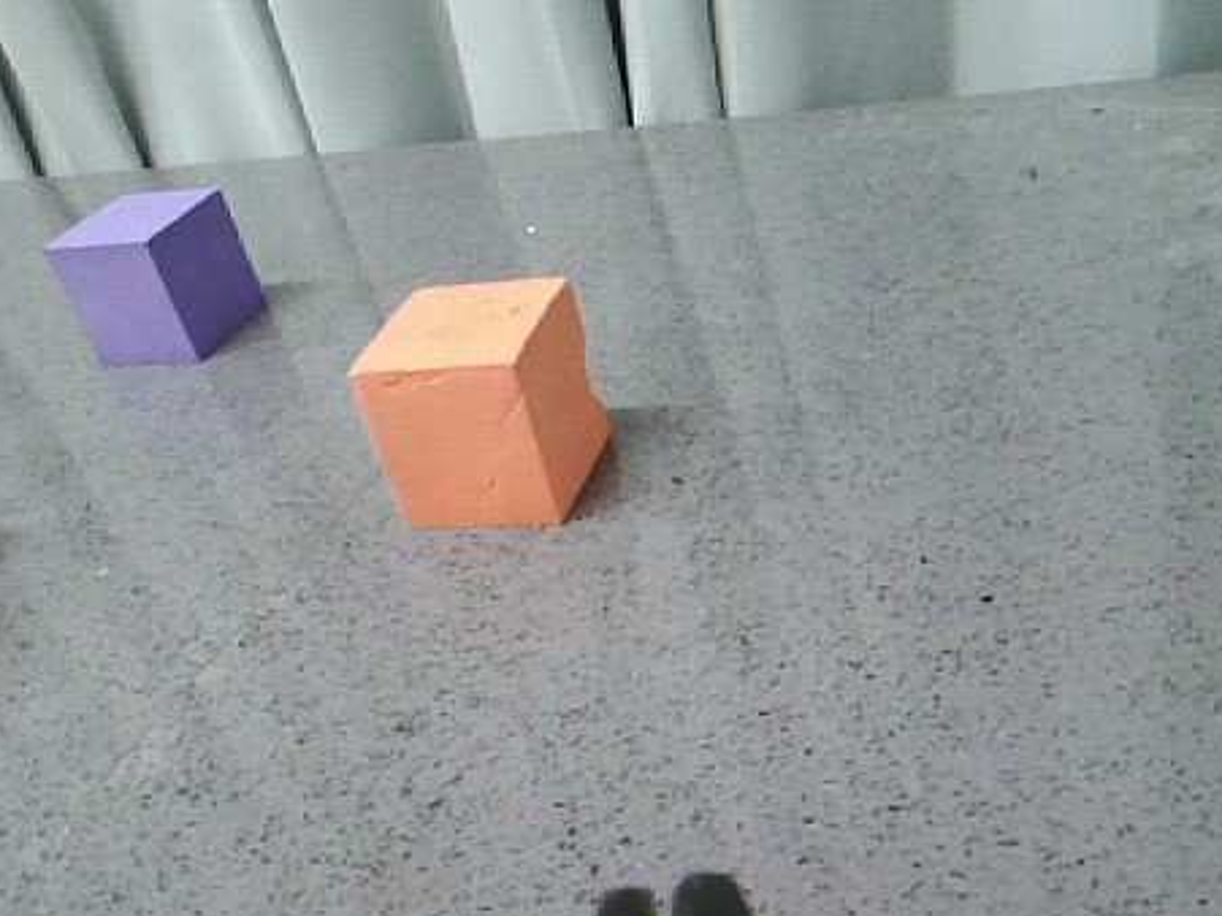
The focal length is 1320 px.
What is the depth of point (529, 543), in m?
0.44
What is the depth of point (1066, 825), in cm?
29.4
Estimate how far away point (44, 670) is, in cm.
44.8
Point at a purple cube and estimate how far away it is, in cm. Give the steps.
Position in the image: (158, 272)
Opposite edges: (82, 317), (240, 238)
Span in pixels = √((240 - 82)² + (317 - 238)²) = 177 px
True span ≈ 8.3 cm
Distance = focal length × true span / span in pixels = 1320 × 8.3 / 177 = 61.9 cm
